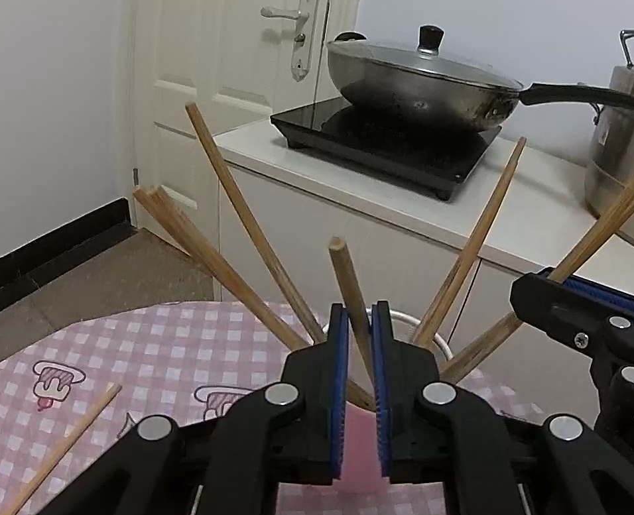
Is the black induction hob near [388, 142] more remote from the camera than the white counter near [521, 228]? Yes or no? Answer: Yes.
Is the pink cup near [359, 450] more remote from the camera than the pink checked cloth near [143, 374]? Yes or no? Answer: No.
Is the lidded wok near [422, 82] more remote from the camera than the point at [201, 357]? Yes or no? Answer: Yes.
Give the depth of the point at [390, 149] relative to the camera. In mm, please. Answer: 512mm.
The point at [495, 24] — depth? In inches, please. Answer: 26.9in.
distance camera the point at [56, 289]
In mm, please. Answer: 1330mm.
